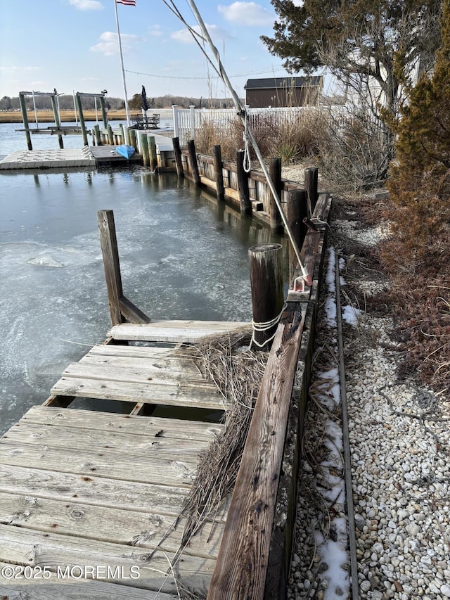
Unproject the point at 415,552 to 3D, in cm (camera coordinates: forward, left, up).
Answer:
(184, -80, -107)

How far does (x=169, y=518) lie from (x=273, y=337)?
152 centimetres

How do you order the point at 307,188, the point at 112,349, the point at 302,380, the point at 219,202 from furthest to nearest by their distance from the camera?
the point at 219,202 → the point at 307,188 → the point at 112,349 → the point at 302,380

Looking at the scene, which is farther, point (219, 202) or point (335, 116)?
point (219, 202)

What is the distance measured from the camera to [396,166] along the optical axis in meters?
5.79

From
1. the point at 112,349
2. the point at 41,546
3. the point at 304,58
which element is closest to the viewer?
the point at 41,546

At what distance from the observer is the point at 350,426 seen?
2.59m

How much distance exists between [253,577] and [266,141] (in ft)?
39.0

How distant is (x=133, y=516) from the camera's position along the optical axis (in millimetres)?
2088

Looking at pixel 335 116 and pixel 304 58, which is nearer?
pixel 335 116

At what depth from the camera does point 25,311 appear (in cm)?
536

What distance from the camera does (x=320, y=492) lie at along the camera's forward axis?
2.16 meters

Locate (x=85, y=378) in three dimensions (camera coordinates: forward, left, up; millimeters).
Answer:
(3451, 1106, -619)

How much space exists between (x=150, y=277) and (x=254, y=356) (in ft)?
11.4

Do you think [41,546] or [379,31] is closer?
[41,546]

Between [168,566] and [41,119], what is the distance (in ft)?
235

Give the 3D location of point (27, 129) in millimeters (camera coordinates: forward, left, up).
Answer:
(23875, 10816, 9332)

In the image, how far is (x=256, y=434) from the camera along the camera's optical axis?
2.08m

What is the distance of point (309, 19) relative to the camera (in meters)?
14.5

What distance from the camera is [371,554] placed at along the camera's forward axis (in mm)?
1849

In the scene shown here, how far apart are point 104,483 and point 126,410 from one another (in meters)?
1.49

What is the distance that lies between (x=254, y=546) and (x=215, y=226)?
799 cm

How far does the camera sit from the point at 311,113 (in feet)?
36.9
